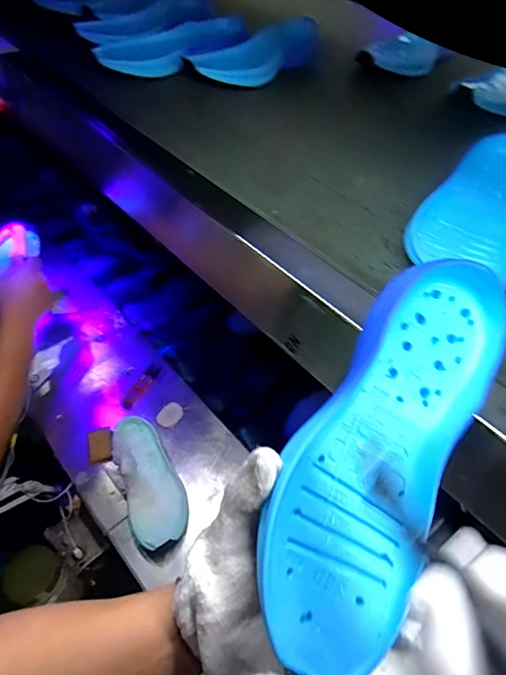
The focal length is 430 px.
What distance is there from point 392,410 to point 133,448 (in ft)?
1.634

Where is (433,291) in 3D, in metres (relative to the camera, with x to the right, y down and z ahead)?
(0.118, -0.030, 0.278)

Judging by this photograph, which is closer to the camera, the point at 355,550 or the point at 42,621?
the point at 355,550

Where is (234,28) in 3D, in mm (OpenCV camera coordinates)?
(-27, -457, 633)

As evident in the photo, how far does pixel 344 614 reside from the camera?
23.3 centimetres

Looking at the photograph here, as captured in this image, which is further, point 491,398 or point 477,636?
point 491,398

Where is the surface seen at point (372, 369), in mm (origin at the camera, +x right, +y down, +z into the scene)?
(74, 20, 264)

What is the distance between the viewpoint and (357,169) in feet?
1.615

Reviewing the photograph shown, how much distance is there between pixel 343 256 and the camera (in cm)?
39.0

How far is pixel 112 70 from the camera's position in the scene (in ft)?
1.917

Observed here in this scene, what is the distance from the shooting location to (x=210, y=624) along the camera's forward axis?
24.5cm

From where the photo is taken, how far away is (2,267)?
0.718m

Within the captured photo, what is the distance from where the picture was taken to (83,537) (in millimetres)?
645

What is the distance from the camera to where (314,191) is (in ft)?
1.506

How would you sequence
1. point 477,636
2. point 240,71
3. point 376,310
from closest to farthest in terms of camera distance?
point 477,636
point 376,310
point 240,71

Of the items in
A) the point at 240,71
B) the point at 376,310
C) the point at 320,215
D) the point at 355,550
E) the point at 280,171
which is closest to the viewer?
the point at 355,550

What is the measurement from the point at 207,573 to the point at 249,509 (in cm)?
5.0

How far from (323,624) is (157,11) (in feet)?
2.788

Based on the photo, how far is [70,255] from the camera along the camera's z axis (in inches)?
39.72

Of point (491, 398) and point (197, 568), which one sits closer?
point (197, 568)

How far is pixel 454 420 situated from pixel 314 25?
66.0 centimetres

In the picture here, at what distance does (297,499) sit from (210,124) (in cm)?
46.5

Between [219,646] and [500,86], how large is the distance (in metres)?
0.772
